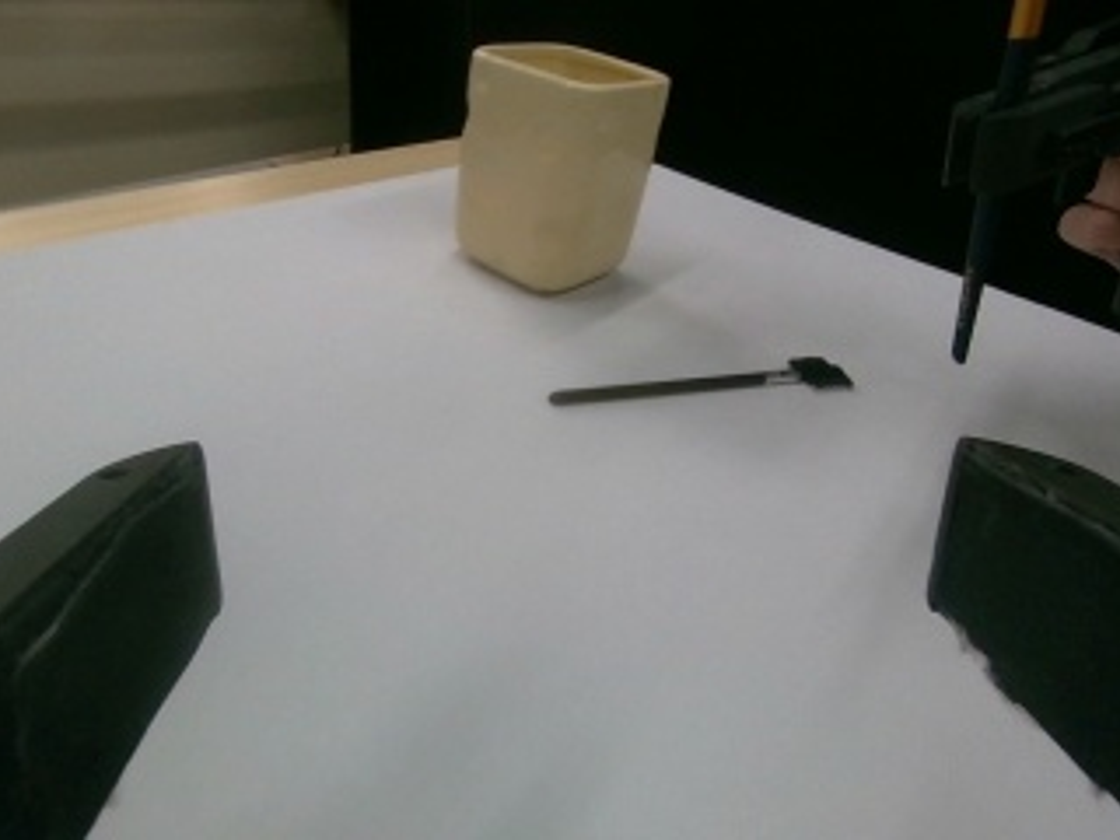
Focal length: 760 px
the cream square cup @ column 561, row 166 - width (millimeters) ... 97
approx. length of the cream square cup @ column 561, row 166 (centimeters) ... 14
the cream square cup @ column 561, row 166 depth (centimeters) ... 36
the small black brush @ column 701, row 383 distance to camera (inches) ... 14
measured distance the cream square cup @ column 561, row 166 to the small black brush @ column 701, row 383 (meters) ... 0.12
